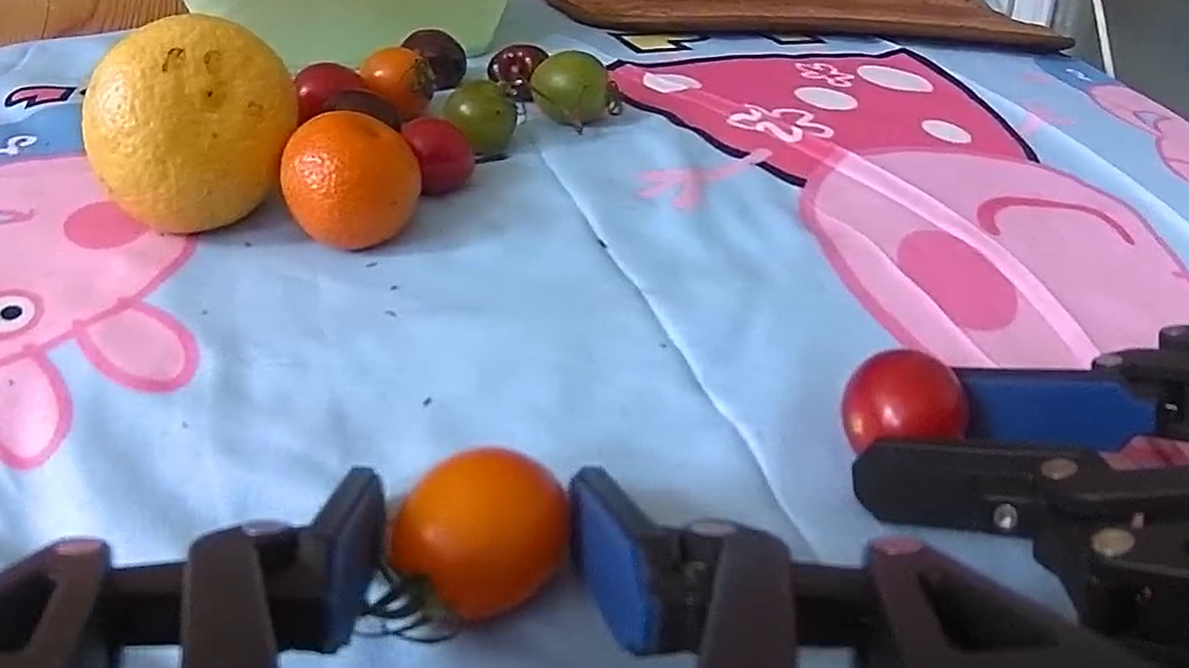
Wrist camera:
- From the camera's view, compared with the big yellow citrus, is the cartoon-print cloth near 526,285 right or left?
- Right
- To bring the orange tomato near 479,529 to the big yellow citrus, should the robot move it toward the left or the right side of the image?
- Left
- Is the orange tomato near 479,529 narrow enough relative to a 6 cm gripper opening? (Y/N)
- Y
- Which vertical direction in the frame gets the big yellow citrus over to the orange tomato near 479,529?
- Down
